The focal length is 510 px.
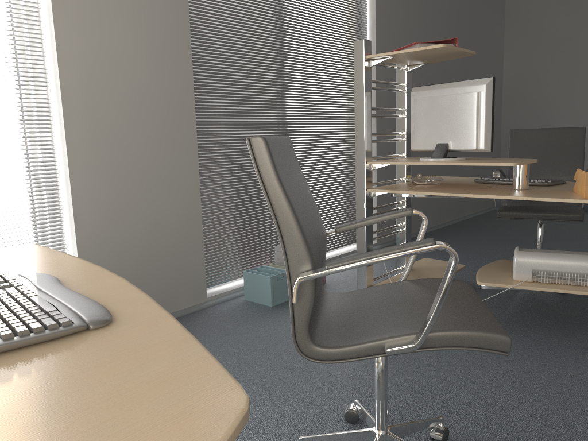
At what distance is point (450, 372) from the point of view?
87.8 inches

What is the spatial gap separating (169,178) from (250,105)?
2.83 ft

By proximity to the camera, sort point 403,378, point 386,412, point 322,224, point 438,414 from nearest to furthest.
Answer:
point 386,412, point 322,224, point 438,414, point 403,378

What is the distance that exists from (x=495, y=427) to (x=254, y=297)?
1778 millimetres

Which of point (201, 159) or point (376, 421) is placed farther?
point (201, 159)

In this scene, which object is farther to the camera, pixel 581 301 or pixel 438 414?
pixel 581 301

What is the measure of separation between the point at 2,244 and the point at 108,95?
90 centimetres

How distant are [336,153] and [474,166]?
8.95 ft

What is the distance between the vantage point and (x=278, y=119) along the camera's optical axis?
145 inches

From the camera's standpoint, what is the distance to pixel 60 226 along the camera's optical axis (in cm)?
264

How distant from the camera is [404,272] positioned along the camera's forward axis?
1782 millimetres

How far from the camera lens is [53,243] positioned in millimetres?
2622

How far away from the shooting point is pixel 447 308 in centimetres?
144

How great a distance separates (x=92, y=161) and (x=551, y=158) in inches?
117

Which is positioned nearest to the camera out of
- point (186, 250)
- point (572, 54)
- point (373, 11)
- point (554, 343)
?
point (554, 343)

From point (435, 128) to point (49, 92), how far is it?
6.64 ft

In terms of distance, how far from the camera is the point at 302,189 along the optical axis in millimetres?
1576

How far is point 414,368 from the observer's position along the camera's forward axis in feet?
7.49

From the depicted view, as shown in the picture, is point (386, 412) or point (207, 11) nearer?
point (386, 412)

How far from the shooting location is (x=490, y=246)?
15.3 ft

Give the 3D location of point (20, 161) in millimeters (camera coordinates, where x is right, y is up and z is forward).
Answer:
(-1350, 290, 2513)

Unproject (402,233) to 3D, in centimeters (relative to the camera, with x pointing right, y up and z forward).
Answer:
(72, -9, 337)

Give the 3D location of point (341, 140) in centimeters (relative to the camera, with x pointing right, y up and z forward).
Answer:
(40, 67, 428)
